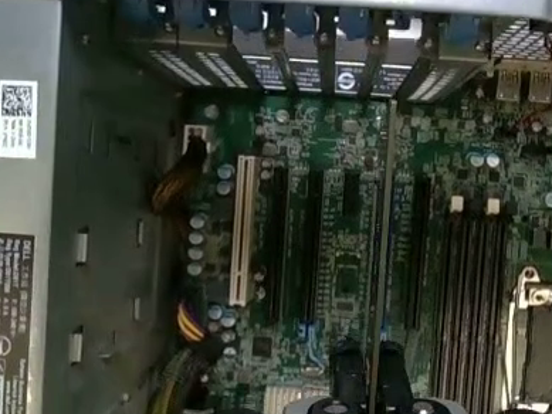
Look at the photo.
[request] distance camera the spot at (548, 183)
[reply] About 316 mm
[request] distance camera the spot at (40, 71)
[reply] About 191 mm
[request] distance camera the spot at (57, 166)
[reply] About 194 mm
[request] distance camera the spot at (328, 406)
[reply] About 115 mm
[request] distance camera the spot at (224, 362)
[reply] About 339 mm
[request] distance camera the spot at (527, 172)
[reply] About 317 mm
